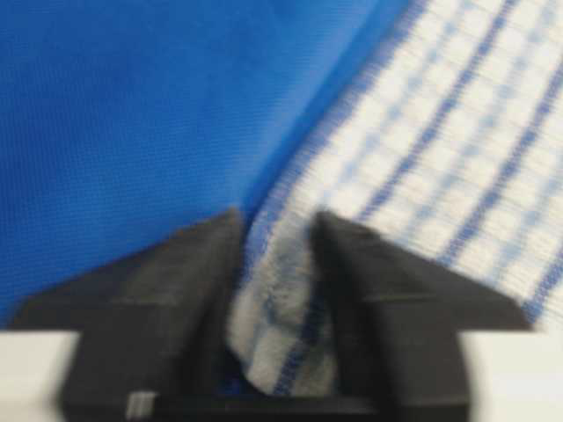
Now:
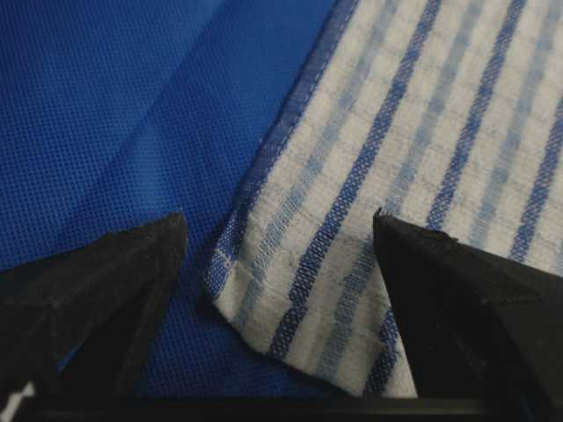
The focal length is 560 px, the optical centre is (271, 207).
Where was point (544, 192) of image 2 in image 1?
out of view
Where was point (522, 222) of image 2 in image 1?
out of view
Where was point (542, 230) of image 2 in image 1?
out of view
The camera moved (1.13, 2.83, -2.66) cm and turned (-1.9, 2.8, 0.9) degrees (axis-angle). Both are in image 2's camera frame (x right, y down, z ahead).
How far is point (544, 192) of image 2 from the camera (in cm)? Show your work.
Match in image 1: out of view, so can't triangulate
Depth ≈ 17.3 cm
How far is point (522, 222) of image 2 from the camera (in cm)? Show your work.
Match in image 1: out of view, so can't triangulate
Depth ≈ 16.8 cm
